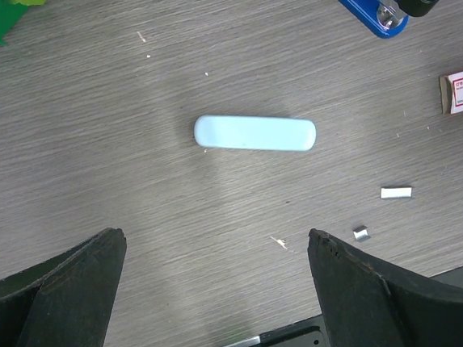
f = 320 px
teleop check: sideways distance from claw to the blue stapler at (385,16)?
a: right by 16 centimeters
b: left by 16 centimeters
a
Along the approach vector, what's the offset from the TCP to the blue stapler at (385,16)?
a: 24 centimeters
b: 98 centimeters
c: 49 centimeters
d: 198 centimeters
a
